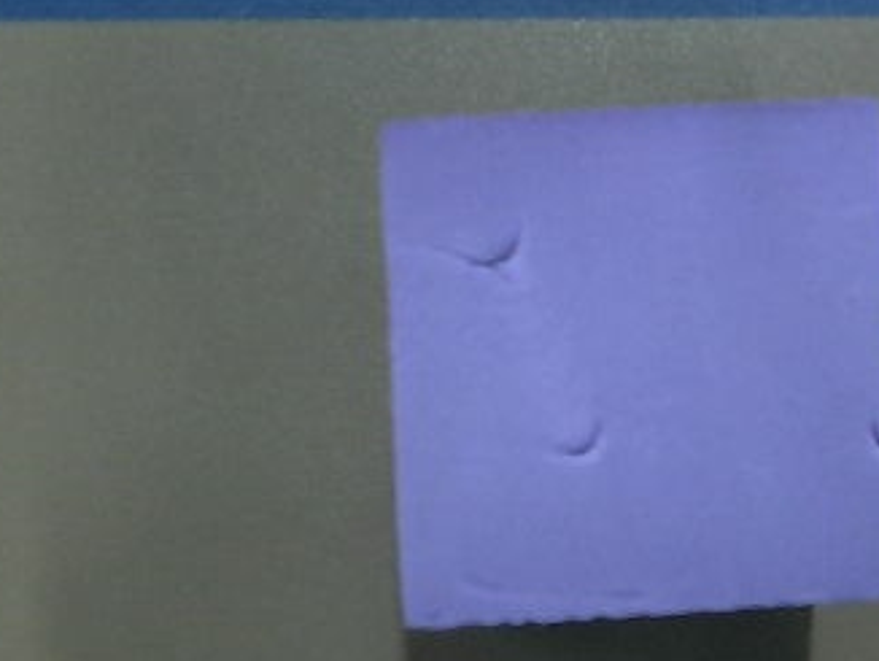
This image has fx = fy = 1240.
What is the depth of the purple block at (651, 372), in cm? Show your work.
Physical size ≈ 6.0 cm
Edge pixels: (635, 108), (667, 614)
Size in pixels = √((667 - 635)² + (614 - 108)²) = 507 px
Distance from the camera = focal length × physical size / size in pixels = 1240 × 6.0 / 507 = 14.7 cm
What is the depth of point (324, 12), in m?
0.212
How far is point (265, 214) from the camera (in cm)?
20.8
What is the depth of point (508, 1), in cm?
21.3
